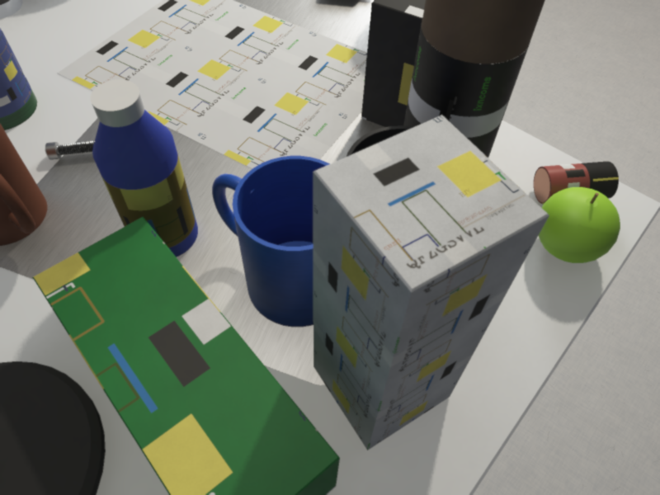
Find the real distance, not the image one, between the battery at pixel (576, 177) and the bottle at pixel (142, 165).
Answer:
34.9 cm
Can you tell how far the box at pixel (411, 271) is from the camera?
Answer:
20.8 cm
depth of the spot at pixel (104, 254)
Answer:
37.3 cm
